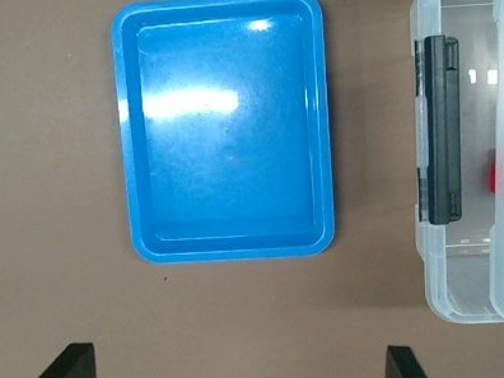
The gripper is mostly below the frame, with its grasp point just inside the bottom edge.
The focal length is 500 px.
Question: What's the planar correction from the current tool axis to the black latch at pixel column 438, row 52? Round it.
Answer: right: 17 centimetres; up: 16 centimetres

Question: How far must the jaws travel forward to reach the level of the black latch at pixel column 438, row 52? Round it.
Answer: 31 centimetres

